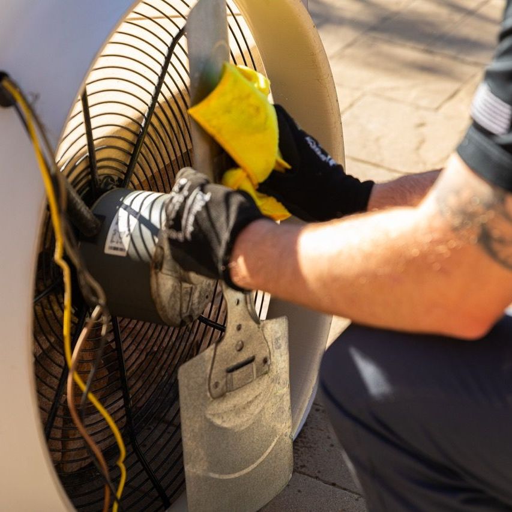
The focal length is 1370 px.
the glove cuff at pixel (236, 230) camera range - 1420 mm
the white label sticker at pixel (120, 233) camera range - 1526 mm
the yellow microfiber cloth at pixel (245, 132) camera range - 1543 mm
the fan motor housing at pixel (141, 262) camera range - 1516 mm
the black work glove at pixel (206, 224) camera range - 1432 mm
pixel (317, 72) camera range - 1759 mm
